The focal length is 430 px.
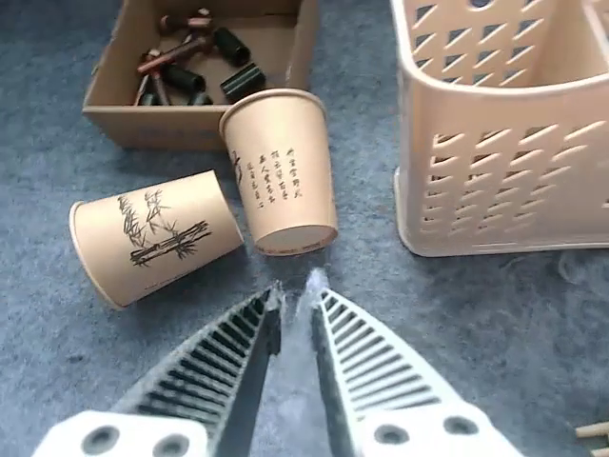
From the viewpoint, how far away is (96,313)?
0.987ft

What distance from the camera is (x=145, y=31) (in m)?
0.38

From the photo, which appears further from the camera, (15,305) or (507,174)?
(15,305)

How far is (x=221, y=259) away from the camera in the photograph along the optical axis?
0.979 ft

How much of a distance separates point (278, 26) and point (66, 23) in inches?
9.20

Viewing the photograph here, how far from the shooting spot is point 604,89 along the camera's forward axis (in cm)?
13.1

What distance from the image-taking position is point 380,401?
86 mm

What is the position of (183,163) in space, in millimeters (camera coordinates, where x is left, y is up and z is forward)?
(96, 52, 341)

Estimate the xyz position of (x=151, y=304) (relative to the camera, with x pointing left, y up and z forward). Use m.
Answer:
(0.104, -0.051, 0.295)

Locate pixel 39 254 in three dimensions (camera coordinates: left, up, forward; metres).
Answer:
(0.203, -0.020, 0.331)

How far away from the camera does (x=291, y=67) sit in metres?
0.29

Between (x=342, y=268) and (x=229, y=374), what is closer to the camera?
(x=229, y=374)

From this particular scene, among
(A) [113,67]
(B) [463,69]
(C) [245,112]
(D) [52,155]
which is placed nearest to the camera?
(B) [463,69]

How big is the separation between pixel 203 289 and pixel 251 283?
0.112 ft

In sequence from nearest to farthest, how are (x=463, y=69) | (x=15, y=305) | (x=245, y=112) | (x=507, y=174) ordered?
(x=507, y=174), (x=463, y=69), (x=245, y=112), (x=15, y=305)

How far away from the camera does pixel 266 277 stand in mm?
287

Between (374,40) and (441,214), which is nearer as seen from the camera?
(441,214)

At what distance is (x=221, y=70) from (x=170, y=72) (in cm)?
4.2

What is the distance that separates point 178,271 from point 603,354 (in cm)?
24.5

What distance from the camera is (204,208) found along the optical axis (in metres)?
0.26

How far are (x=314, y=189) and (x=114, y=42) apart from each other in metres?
0.22

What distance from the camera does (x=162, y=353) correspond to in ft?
0.92

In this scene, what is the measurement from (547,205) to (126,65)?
327mm
